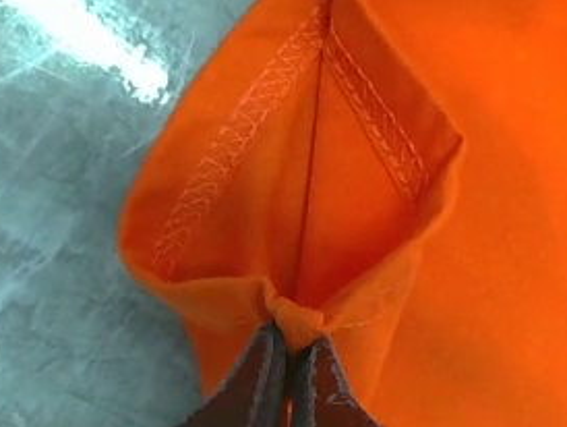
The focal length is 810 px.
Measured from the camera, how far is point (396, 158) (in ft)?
0.60

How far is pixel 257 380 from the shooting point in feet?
0.37

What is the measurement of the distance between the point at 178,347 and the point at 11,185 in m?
0.05

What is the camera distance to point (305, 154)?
7.17 inches

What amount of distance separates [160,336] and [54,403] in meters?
0.03

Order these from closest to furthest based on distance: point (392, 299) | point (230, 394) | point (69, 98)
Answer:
1. point (230, 394)
2. point (69, 98)
3. point (392, 299)

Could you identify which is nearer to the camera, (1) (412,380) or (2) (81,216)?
(2) (81,216)

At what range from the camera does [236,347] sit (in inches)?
6.55

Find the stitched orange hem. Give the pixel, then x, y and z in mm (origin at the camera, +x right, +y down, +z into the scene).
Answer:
(294, 164), at (3, -11, 182)

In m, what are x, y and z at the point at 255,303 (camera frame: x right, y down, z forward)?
(-0.005, 0.017, 0.154)

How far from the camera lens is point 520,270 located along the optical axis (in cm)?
19.6

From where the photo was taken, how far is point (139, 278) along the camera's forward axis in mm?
168

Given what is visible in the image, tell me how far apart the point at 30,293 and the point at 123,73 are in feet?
0.16

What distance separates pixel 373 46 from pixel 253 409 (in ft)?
0.33

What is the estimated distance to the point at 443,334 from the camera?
0.633ft

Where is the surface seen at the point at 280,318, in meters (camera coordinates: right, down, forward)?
(0.000, 0.019, 0.144)

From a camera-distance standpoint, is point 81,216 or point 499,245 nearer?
point 81,216

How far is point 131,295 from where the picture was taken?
173 millimetres
